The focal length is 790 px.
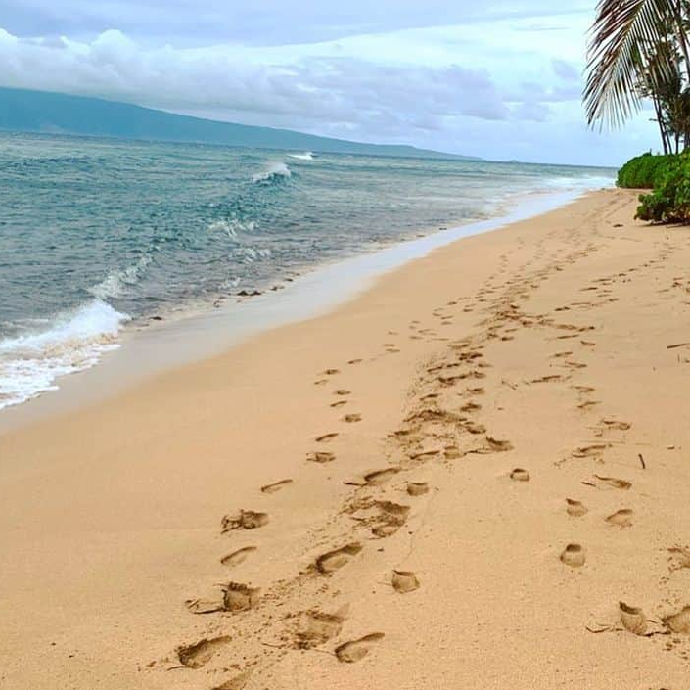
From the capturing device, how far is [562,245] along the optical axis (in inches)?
558

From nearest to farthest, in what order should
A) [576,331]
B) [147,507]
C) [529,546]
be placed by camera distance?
1. [529,546]
2. [147,507]
3. [576,331]

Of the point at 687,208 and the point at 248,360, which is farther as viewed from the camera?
the point at 687,208

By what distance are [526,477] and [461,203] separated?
93.0 ft

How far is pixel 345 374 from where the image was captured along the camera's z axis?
5.99 metres

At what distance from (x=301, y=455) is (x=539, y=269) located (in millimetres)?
7531

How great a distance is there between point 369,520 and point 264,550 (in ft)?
1.52

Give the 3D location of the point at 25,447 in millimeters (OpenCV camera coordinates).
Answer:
(-1996, 644, 4918)

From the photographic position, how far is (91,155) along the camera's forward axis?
62.7m

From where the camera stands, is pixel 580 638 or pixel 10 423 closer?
pixel 580 638

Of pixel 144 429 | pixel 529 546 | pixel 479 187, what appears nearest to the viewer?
pixel 529 546

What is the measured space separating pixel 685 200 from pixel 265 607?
44.8ft

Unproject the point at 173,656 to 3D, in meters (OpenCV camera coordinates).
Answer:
(-0.54, 0.98, 2.46)

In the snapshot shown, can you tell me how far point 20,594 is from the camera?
2958 millimetres

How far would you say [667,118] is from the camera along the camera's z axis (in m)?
37.8

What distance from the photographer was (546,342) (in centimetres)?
630

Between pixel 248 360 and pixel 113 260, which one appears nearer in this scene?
pixel 248 360

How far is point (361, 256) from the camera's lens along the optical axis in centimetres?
1515

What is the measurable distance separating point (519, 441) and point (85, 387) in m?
3.88

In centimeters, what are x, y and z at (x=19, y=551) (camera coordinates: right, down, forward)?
(-140, 89, 335)

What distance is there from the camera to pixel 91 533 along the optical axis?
11.4 feet

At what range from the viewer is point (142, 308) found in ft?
33.7

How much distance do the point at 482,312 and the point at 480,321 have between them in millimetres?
517
